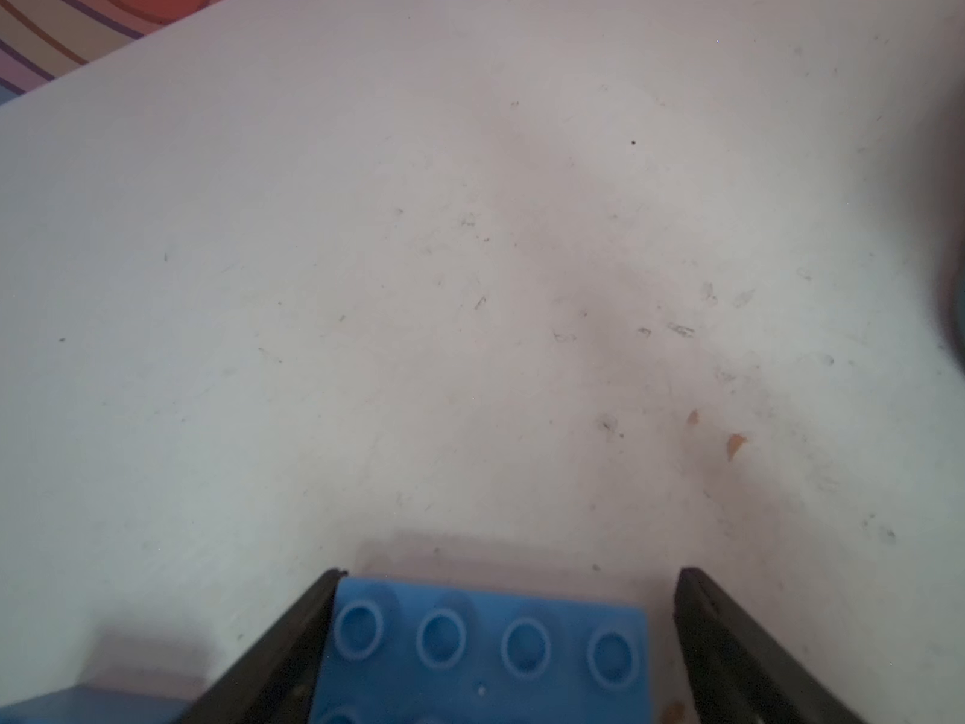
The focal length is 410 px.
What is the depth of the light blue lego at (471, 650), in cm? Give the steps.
Physical span ≈ 6.1 cm
Edges: (324, 650), (646, 650)
Span in pixels = 646 - 324 = 322 px
Distance = focal length * physical span / span in pixels = 410 * 6.1 / 322 = 7.8 cm
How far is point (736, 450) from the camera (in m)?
0.112
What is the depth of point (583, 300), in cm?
13.2
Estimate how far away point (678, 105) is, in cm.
16.8
